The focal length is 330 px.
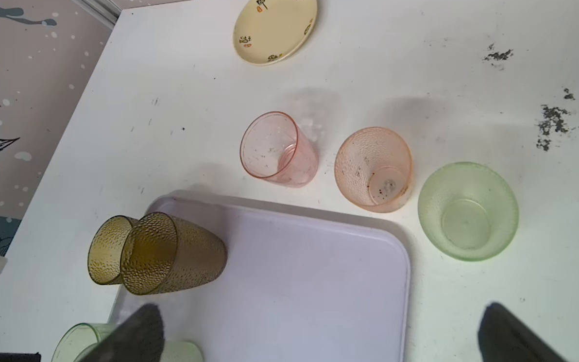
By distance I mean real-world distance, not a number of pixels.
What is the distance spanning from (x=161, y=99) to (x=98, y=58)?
1.093 feet

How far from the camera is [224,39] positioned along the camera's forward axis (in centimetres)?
56.3

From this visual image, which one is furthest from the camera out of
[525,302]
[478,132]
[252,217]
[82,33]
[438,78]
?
[82,33]

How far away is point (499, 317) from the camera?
8.7 centimetres

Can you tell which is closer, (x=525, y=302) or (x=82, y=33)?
(x=525, y=302)

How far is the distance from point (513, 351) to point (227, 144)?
1.470ft

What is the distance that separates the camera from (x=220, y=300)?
1.407ft

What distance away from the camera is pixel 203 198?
487mm

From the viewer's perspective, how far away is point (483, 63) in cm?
34.6

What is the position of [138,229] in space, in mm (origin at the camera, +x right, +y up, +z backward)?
(-166, -47, -392)

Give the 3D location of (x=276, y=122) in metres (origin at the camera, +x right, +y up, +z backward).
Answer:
(-0.014, 0.065, -0.383)

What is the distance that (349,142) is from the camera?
316mm

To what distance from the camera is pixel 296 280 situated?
1.271 feet

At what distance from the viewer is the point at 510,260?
11.62 inches

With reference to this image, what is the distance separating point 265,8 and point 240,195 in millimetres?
297

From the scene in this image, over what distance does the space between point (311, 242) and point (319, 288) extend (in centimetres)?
4.7

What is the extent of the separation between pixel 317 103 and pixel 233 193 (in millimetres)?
163

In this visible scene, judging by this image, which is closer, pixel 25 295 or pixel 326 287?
pixel 326 287

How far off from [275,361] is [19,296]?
490mm

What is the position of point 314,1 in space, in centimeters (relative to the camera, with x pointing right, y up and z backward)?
(3.8, 25.5, -46.9)

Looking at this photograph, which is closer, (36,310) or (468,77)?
(468,77)

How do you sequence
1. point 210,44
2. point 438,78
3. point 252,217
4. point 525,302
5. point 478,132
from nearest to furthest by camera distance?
point 525,302 → point 478,132 → point 438,78 → point 252,217 → point 210,44

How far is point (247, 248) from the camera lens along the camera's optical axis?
429mm
